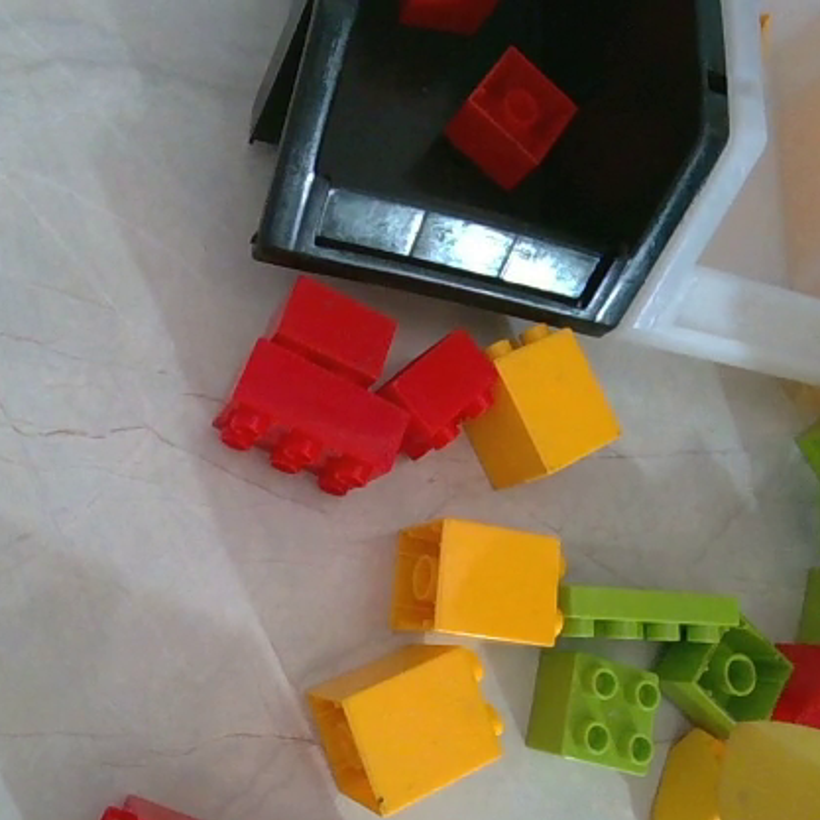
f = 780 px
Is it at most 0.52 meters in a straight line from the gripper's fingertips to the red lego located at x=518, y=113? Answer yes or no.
yes
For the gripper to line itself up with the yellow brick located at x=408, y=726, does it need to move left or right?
right
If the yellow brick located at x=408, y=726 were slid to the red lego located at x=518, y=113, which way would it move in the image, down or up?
up
